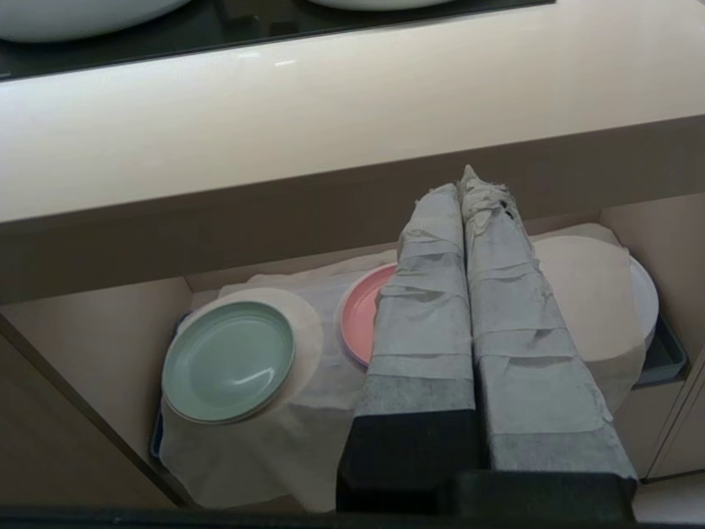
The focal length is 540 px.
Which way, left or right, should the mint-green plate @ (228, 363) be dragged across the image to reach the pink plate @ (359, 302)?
right
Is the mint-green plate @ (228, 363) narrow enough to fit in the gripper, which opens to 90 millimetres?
nope
